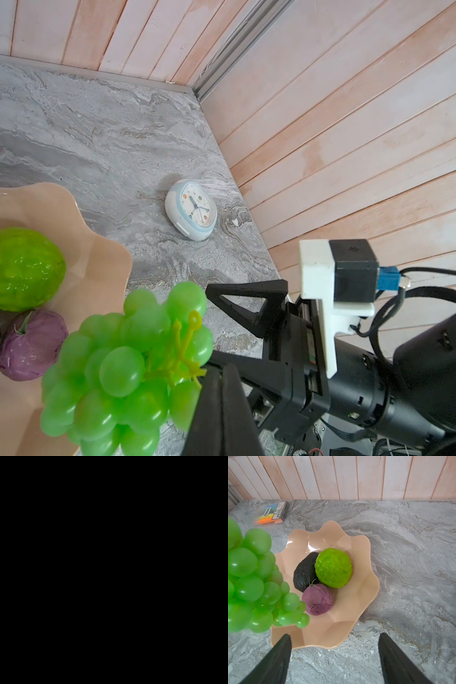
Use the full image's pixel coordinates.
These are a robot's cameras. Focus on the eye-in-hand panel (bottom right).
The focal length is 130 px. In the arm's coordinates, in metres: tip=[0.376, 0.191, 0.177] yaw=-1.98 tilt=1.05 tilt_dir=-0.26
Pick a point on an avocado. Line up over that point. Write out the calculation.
Avocado: pixel (304, 572)
Going straight down, the gripper lands at: (358, 649)
Gap right in the picture ~ -0.095 m
Gap up in the picture ~ 0.130 m
Picture right, in the arm's axes = (cos(yaw), sin(yaw)) = (cos(-1.98), sin(-1.98)) = (-0.398, -0.917)
Picture up, in the arm's axes = (-sin(yaw), cos(yaw)) = (0.917, -0.398)
Move = gap right * picture right + gap up * picture up = -0.095 * (-0.398, -0.917) + 0.130 * (0.917, -0.398) = (0.157, 0.035) m
Goal = tip + move = (0.376, 0.191) + (0.157, 0.035) = (0.533, 0.226) m
Length of the move = sqrt(0.157**2 + 0.035**2) = 0.161 m
Lined up before the move (within 0.02 m)? 0.161 >= 0.02, so no
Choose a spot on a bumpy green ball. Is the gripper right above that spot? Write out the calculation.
Bumpy green ball: pixel (333, 567)
Going straight down, the gripper lands at: (358, 649)
Gap right in the picture ~ -0.027 m
Gap up in the picture ~ 0.119 m
Picture right, in the arm's axes = (cos(yaw), sin(yaw)) = (cos(-1.98), sin(-1.98)) = (-0.398, -0.917)
Picture up, in the arm's axes = (-sin(yaw), cos(yaw)) = (0.917, -0.398)
Move = gap right * picture right + gap up * picture up = -0.027 * (-0.398, -0.917) + 0.119 * (0.917, -0.398) = (0.120, -0.023) m
Goal = tip + move = (0.376, 0.191) + (0.120, -0.023) = (0.496, 0.168) m
Length of the move = sqrt(0.120**2 + (-0.023)**2) = 0.122 m
Lined up (within 0.02 m)? 0.122 >= 0.02, so no
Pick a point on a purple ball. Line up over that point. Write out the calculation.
Purple ball: pixel (317, 601)
Going straight down, the gripper lands at: (358, 649)
Gap right in the picture ~ -0.059 m
Gap up in the picture ~ 0.068 m
Picture right, in the arm's axes = (cos(yaw), sin(yaw)) = (cos(-1.98), sin(-1.98)) = (-0.398, -0.917)
Picture up, in the arm's axes = (-sin(yaw), cos(yaw)) = (0.917, -0.398)
Move = gap right * picture right + gap up * picture up = -0.059 * (-0.398, -0.917) + 0.068 * (0.917, -0.398) = (0.086, 0.027) m
Goal = tip + move = (0.376, 0.191) + (0.086, 0.027) = (0.462, 0.218) m
Length of the move = sqrt(0.086**2 + 0.027**2) = 0.090 m
Lined up before the move (within 0.02 m)? 0.090 >= 0.02, so no
